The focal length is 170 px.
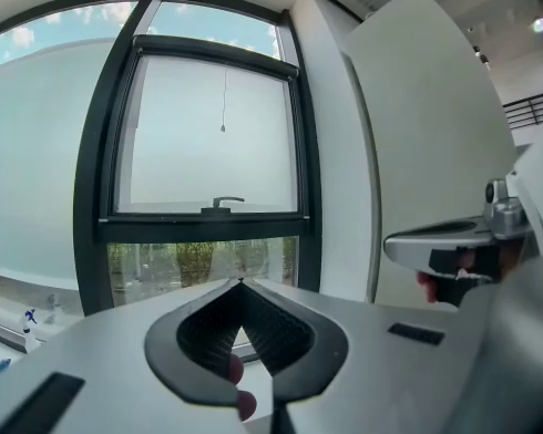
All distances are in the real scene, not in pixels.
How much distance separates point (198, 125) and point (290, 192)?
540 millimetres

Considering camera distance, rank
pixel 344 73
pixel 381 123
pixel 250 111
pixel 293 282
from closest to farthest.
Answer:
1. pixel 381 123
2. pixel 344 73
3. pixel 250 111
4. pixel 293 282

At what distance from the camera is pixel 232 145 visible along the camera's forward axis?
68.9 centimetres

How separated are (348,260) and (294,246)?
297mm

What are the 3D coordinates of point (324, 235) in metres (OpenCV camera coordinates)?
(0.246, 0.086, 0.788)

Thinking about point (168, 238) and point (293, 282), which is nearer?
point (168, 238)

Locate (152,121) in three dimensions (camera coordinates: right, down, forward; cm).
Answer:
(-47.5, -39.2, 50.6)

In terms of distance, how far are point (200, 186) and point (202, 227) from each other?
0.18m

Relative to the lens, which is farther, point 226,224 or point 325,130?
point 325,130

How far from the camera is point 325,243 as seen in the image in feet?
2.57

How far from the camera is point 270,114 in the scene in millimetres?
788

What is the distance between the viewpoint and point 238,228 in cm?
64.7

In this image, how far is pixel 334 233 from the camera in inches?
28.93

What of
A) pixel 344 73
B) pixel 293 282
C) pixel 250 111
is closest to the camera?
pixel 344 73

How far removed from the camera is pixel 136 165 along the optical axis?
49.2 centimetres

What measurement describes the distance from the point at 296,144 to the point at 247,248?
0.56 m

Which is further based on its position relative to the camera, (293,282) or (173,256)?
(293,282)

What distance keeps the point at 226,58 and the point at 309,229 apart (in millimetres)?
924

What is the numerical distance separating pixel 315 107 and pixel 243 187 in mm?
562

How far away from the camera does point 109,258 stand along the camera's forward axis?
459mm

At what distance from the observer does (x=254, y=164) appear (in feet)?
2.45

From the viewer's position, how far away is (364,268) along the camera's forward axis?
0.60 m

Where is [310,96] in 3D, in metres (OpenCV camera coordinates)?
(0.233, -0.632, 0.773)
